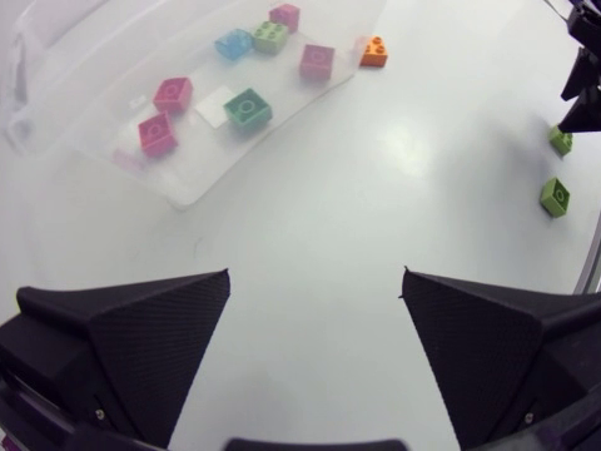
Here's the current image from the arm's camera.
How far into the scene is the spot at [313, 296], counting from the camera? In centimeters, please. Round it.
22 centimeters
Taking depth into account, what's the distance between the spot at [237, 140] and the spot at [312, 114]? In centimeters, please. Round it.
8 centimeters
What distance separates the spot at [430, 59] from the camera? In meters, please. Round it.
0.28 meters
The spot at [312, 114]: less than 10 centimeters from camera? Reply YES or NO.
NO
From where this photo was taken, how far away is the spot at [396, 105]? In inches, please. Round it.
10 inches
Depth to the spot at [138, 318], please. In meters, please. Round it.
0.06 meters
